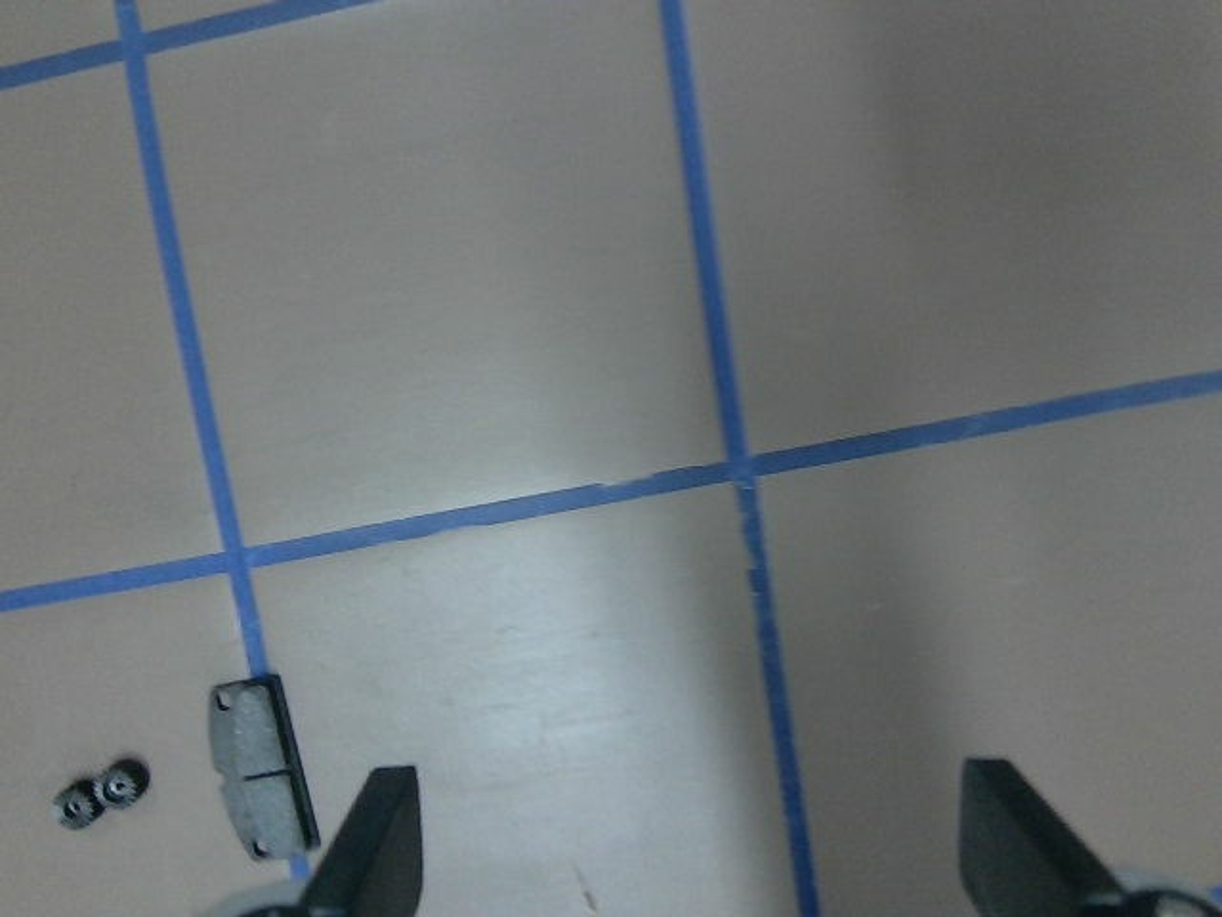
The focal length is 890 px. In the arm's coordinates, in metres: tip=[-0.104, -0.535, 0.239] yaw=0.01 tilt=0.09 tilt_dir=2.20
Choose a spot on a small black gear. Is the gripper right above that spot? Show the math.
Small black gear: at (121, 784)
Going straight down, the gripper lands at: (676, 564)
Gap right in the image ≈ -0.269 m
Gap up in the image ≈ -0.104 m
Image right, in the arm's axes = (cos(yaw), sin(yaw)) = (cos(0.01), sin(0.01)) = (1.000, 0.010)
Image up, in the arm's axes = (-sin(yaw), cos(yaw)) = (-0.010, 1.000)
Move = gap right × image right + gap up × image up = -0.269 × (1.000, 0.010) + (-0.104) × (-0.010, 1.000) = (-0.268, -0.107) m
New position = tip + move = (-0.104, -0.535) + (-0.268, -0.107) = (-0.372, -0.642) m
Length of the move = √((-0.268)² + (-0.107)²) = 0.289 m
Lined up (within 0.02 m)? 0.289 ≥ 0.02, so no
